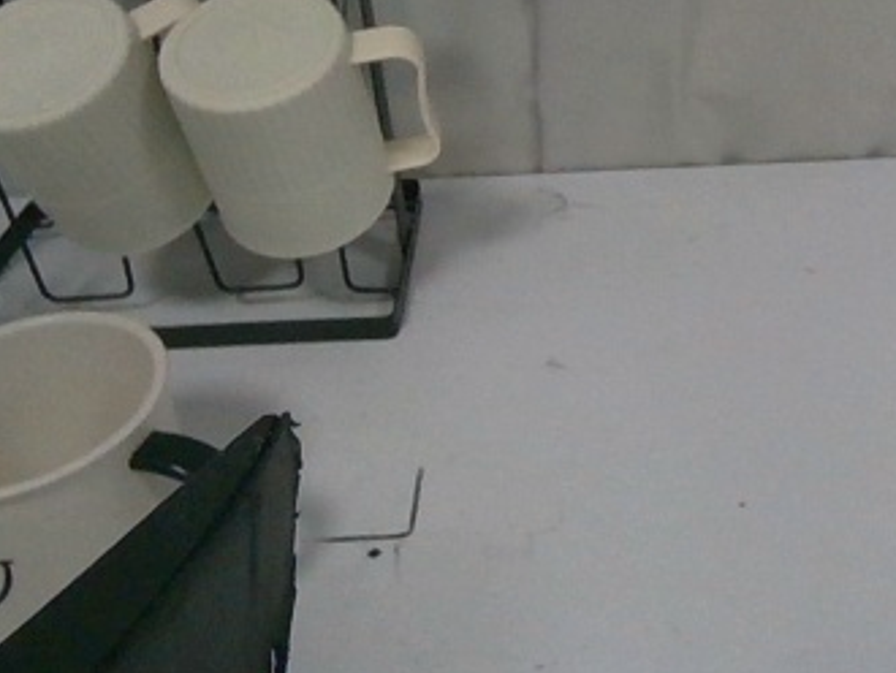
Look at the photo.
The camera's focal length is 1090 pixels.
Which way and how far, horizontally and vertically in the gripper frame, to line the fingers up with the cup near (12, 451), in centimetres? Move 23 cm left and 21 cm down.
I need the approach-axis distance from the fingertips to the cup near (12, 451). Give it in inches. About 8 in, forward only.
